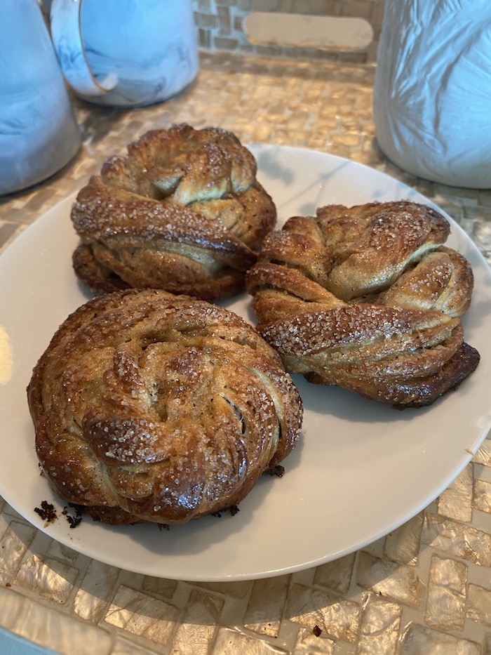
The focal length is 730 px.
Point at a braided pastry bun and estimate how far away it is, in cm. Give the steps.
Pixel: (160, 407)
Endpoints: (29, 407), (301, 409)
Size in pixels = √((301 - 29)² + (409 - 407)²) = 272 px
Physical size ≈ 10.5 cm
Distance from the camera = focal length · physical size / size in pixels = 730 · 10.5 / 272 = 28.2 cm
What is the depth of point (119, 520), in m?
0.280
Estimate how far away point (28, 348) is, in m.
0.345
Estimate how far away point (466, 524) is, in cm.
30.2
